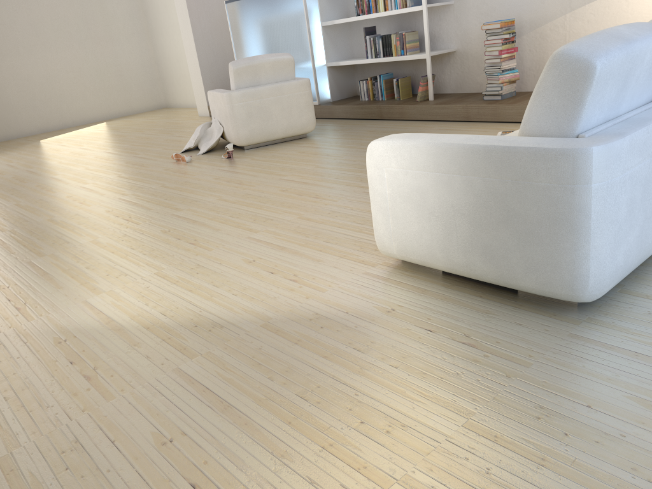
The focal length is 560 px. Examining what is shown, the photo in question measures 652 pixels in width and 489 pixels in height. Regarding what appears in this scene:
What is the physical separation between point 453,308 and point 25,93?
1008cm

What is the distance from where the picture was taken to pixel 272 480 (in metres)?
1.34

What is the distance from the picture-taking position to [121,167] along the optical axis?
5680 millimetres

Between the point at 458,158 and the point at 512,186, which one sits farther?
the point at 458,158

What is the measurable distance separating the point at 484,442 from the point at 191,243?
2.12 m

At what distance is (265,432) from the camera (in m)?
1.51

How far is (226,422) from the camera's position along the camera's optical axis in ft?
5.17

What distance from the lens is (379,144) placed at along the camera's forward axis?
2162 millimetres

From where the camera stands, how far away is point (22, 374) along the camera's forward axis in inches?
78.6

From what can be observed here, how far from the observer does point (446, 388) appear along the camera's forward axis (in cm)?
158

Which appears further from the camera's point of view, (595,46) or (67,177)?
(67,177)

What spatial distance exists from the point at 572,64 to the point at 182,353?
1.56 metres

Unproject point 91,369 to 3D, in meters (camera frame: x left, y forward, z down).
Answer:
(0.81, 1.96, 0.43)

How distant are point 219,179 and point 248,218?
1.22m

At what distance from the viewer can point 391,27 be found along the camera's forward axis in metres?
6.55

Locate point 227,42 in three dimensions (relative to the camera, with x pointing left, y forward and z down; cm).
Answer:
(155, 887, -318)

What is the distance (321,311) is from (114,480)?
0.94m

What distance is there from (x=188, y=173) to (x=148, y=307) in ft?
8.94

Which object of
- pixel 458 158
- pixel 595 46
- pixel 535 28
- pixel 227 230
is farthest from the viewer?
pixel 535 28

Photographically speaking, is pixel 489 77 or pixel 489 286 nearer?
pixel 489 286

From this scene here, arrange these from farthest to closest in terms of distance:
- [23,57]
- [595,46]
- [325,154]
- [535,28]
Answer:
[23,57]
[535,28]
[325,154]
[595,46]

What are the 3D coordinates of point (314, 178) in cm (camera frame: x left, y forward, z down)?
(9, 411, -48)

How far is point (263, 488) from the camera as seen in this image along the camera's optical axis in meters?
1.33
